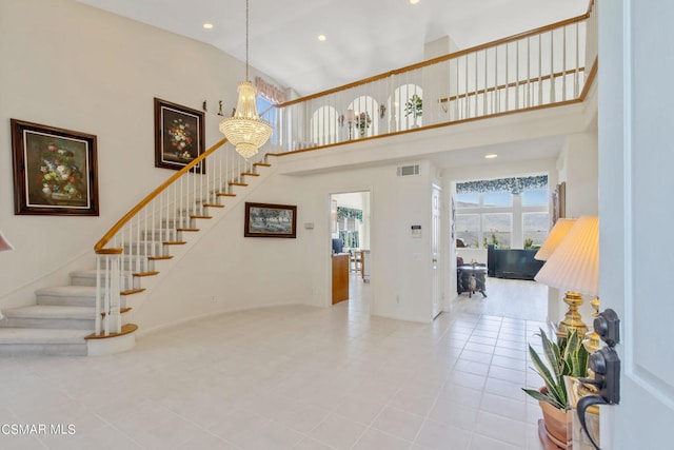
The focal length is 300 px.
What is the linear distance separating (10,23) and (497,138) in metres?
6.47

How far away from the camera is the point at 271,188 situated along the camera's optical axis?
5.88m

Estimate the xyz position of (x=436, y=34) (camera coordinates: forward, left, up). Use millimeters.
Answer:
(5898, -1931, 3698)

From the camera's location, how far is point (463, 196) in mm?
10969

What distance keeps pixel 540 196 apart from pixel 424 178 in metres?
7.09

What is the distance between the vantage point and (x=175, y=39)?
561 centimetres

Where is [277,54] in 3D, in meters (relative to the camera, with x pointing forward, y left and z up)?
(6.74, 1.32, 3.78)

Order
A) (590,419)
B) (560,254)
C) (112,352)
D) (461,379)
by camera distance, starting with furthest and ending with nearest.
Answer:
(112,352), (461,379), (560,254), (590,419)

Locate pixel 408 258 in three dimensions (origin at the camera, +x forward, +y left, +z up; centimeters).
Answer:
(504, -118, -56)

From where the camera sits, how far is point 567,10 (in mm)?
5379

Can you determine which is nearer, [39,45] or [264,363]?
[264,363]

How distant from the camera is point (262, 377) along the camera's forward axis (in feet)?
9.84

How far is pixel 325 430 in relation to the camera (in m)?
2.22

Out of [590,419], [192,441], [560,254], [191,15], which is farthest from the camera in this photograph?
[191,15]

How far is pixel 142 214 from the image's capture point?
5.10 meters

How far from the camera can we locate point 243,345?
12.6 ft

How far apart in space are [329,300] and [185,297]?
2506 millimetres

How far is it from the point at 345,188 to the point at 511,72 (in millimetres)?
5440

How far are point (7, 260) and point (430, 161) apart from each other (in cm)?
599

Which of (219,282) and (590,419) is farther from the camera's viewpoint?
(219,282)

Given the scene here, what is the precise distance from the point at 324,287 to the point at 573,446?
474cm

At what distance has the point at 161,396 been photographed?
8.68 feet

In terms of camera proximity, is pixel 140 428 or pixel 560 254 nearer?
pixel 560 254
